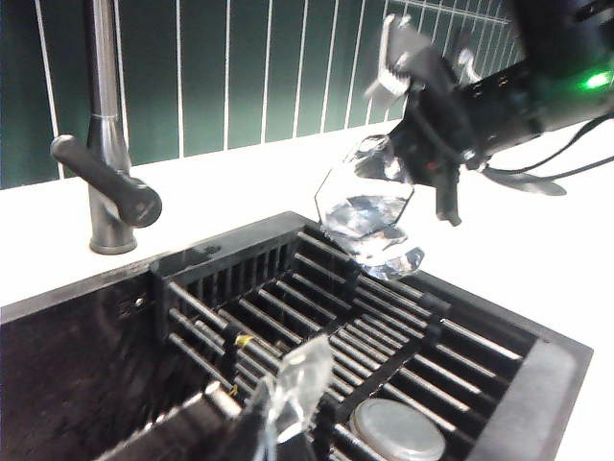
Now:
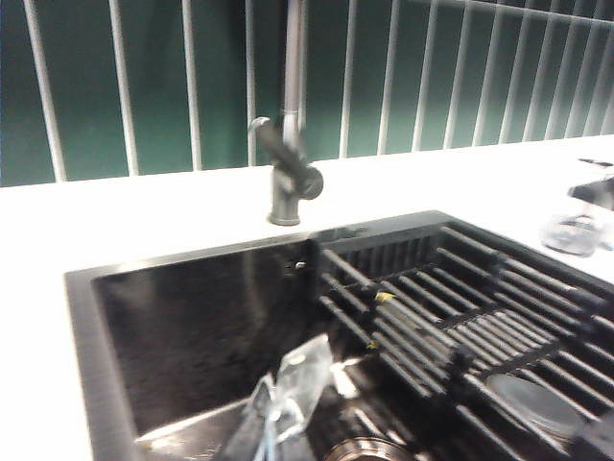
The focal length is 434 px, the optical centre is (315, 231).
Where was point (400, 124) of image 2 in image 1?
[246, 114]
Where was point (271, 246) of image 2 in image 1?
[97, 289]
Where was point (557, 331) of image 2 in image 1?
[411, 334]
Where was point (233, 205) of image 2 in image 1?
[42, 229]
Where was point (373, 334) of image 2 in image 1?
[234, 380]
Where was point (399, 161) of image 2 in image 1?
[247, 156]
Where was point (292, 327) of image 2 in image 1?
[138, 371]
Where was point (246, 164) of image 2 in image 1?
[55, 176]
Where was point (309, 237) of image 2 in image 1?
[149, 269]
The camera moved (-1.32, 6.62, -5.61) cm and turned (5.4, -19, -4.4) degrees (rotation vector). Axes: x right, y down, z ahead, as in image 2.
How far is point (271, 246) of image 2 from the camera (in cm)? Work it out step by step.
Same point in image 1: (97, 289)
Lens distortion: small
Without the rotation = (97, 289) rotated by (-5.4, 19, 4.4) degrees = (250, 313)
Parallax in y = 313 - 246 = 67 px
Pixels from centre = 313 - 231 = 82 px
Depth = (focal length × move down - pixels from centre × move ahead) / parallax = (434 × 6.62 - 82 × (-5.61)) / 67 = (2873.08 - (-460.02)) / 67 = 3333.1 / 67 = 49.7 cm
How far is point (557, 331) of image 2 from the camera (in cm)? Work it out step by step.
Same point in image 1: (411, 334)
Lens distortion: small
Without the rotation = (411, 334) rotated by (-5.4, 19, 4.4) degrees = (575, 412)
Parallax in y = 412 - 331 = 81 px
Pixels from centre = 412 - 231 = 181 px
Depth = (focal length × move down - pixels from centre × move ahead) / parallax = (434 × 6.62 - 181 × (-5.61)) / 81 = (2873.08 - (-1015.41)) / 81 = 3888.49 / 81 = 48.0 cm
